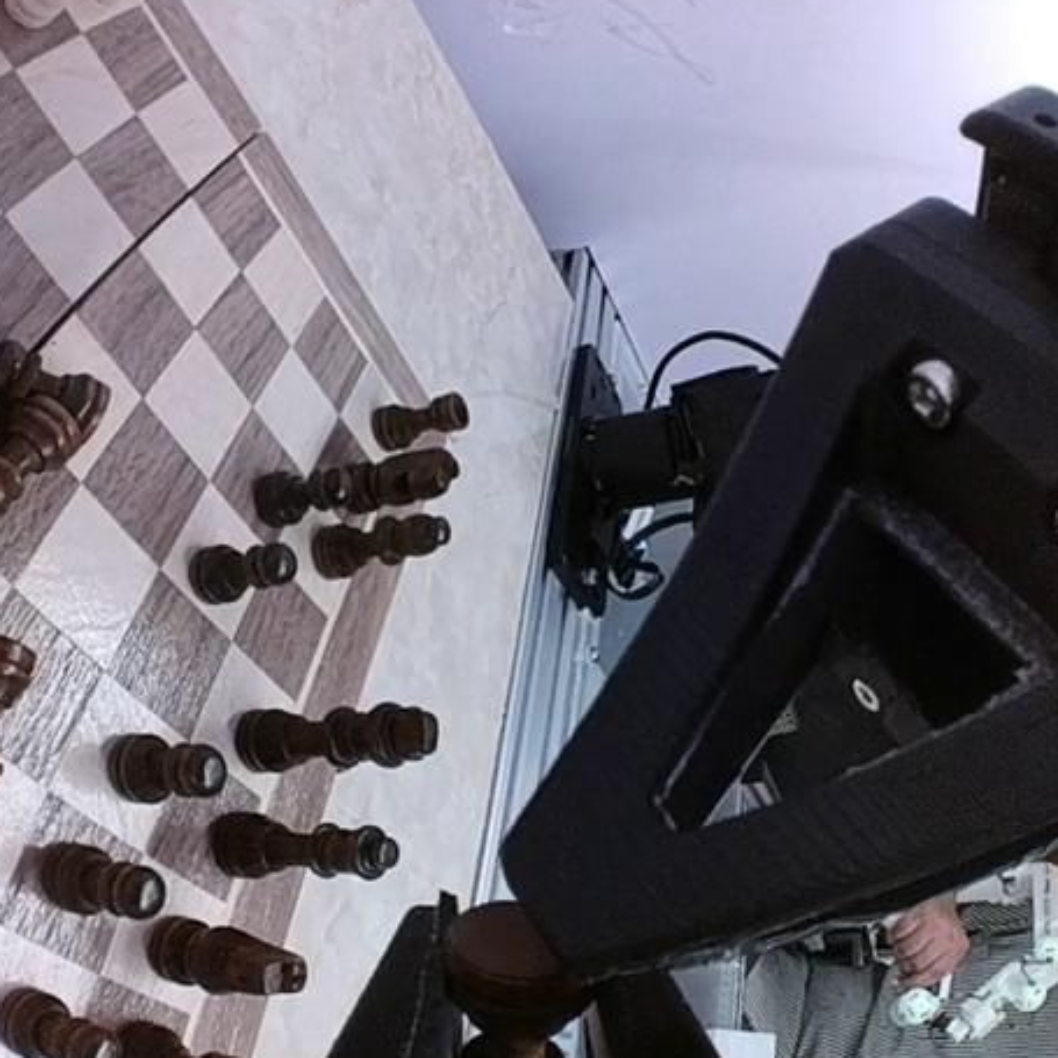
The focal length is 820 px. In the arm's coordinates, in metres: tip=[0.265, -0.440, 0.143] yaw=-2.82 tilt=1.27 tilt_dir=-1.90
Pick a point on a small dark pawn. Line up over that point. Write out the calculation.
Small dark pawn: pixel (84, 882)
Spot straight below the gripper: (100, 893)
Error right in the picture ~ 0.000 m
Error up in the picture ~ 0.001 m
Picture right, in the arm's axes = (cos(yaw), sin(yaw)) = (cos(-2.82), sin(-2.82)) = (-0.949, -0.316)
Picture up, in the arm's axes = (-sin(yaw), cos(yaw)) = (0.316, -0.949)
Move = error right * picture right + error up * picture up = 0.000 * (-0.949, -0.316) + 0.001 * (0.316, -0.949) = (0.000, -0.001) m
Target = tip + move = (0.265, -0.440) + (0.000, -0.001) = (0.265, -0.441) m
Distance to move = sqrt(0.000**2 + (-0.001)**2) = 0.001 m
Lined up to begin with (within 0.02 m)? 0.001 < 0.02, so yes
